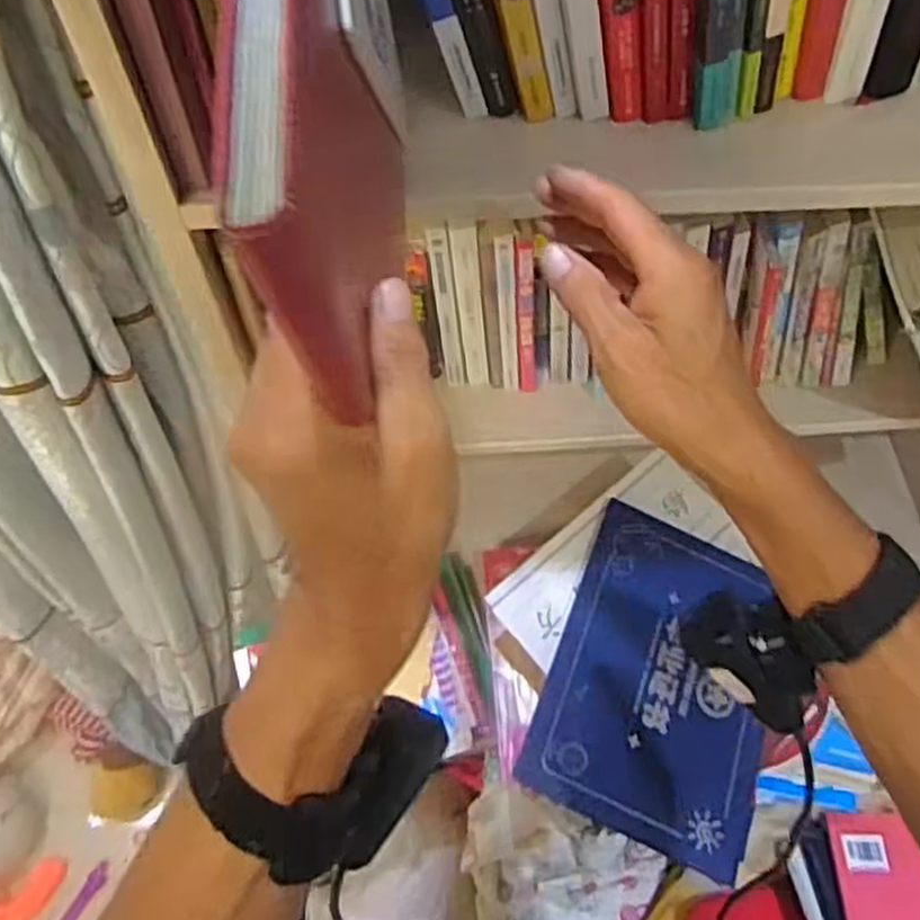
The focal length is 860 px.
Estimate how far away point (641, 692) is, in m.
0.88
